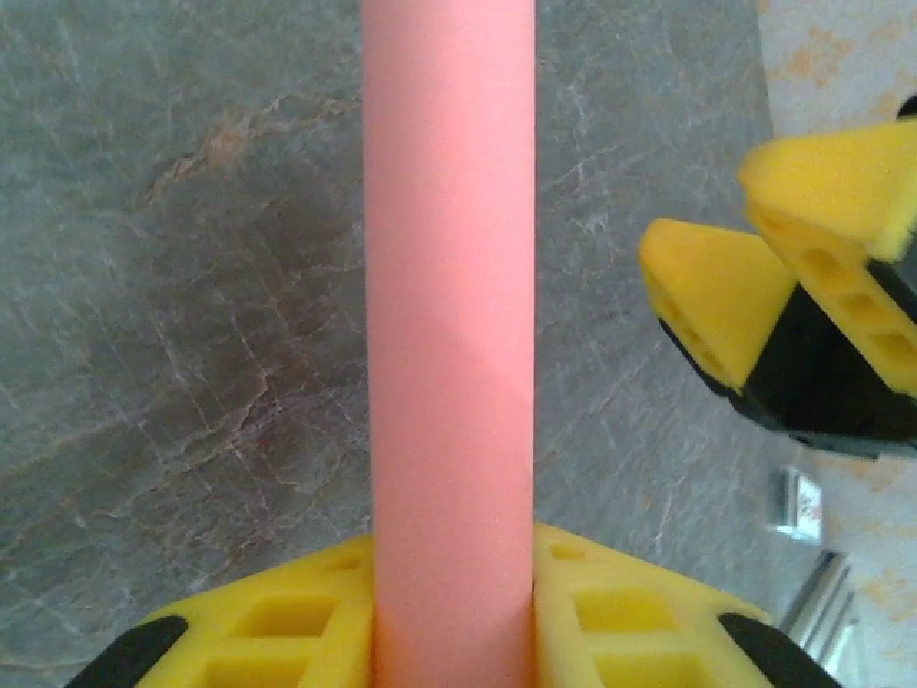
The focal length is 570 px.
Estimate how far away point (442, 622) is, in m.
0.07
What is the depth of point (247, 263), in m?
0.17
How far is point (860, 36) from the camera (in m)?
0.54
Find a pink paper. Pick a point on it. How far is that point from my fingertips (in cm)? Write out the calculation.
Where the fingertips would meet: at (458, 554), depth ≈ 9.4 cm
Pink paper: at (447, 63), depth ≈ 6.5 cm
Forward = object depth − fingertip depth = 6.5 − 9.4 = -2.9 cm
Right of the fingertips ≈ -0.2 cm
Down from the fingertips ≈ -6.7 cm
Distance = √(forward² + right² + down²) = √((-2.9)² + (-0.2)² + (-6.7)²) = 7.3 cm
